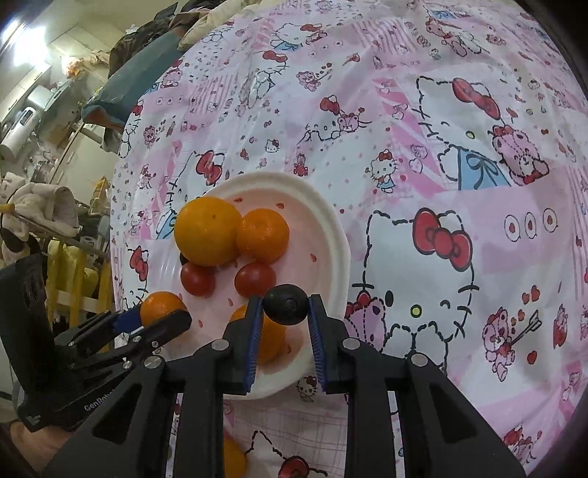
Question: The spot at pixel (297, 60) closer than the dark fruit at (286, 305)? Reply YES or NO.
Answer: NO

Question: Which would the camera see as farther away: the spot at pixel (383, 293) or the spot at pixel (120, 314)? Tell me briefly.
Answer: It would be the spot at pixel (120, 314).

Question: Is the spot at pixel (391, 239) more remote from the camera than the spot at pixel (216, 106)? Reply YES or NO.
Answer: NO

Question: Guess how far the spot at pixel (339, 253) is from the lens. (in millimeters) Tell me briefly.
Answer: I'd estimate 146 millimetres.

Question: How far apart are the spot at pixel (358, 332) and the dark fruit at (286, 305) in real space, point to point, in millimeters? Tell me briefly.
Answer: Roughly 56 millimetres.

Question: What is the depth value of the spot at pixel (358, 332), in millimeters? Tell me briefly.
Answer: Depth: 133 millimetres.

